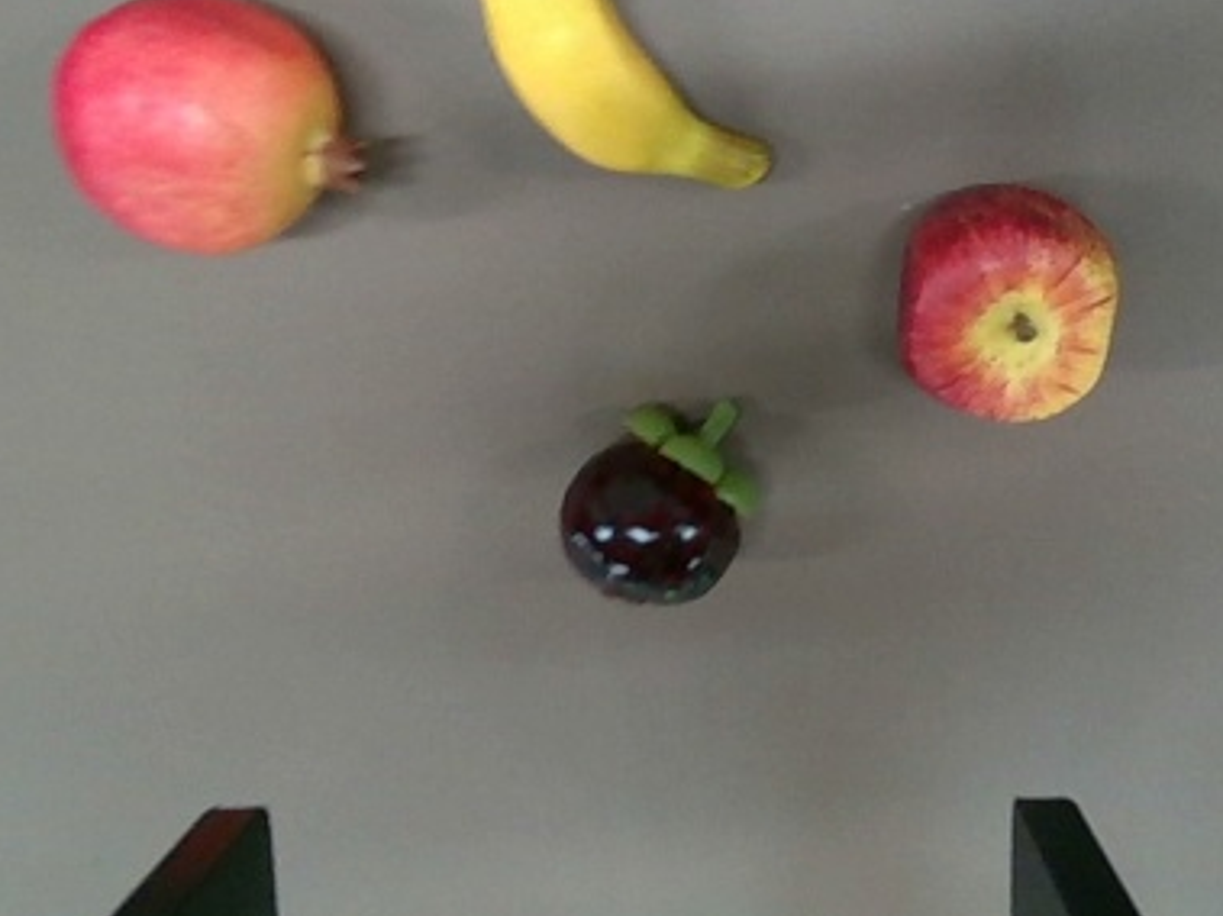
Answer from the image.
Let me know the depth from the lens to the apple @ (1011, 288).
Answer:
Looks like 359 mm.
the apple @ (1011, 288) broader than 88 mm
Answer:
nope
